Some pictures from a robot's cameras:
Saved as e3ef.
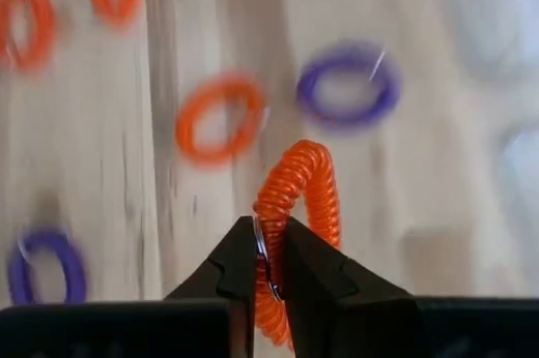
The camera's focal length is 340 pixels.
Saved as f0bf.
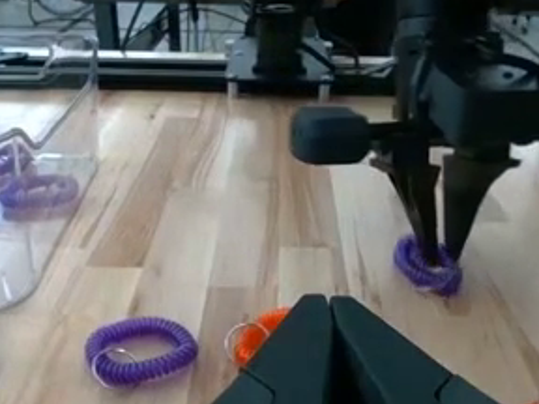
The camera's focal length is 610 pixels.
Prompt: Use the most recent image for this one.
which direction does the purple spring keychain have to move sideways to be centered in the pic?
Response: right

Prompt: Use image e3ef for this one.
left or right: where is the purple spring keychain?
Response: right

